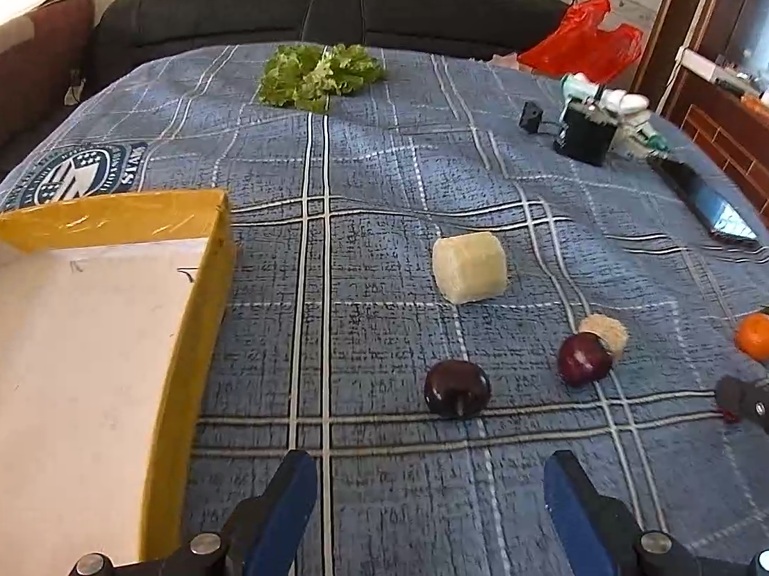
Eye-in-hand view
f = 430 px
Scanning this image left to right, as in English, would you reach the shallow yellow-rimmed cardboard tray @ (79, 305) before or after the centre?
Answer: before
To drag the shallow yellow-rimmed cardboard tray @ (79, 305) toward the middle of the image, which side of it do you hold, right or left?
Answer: right
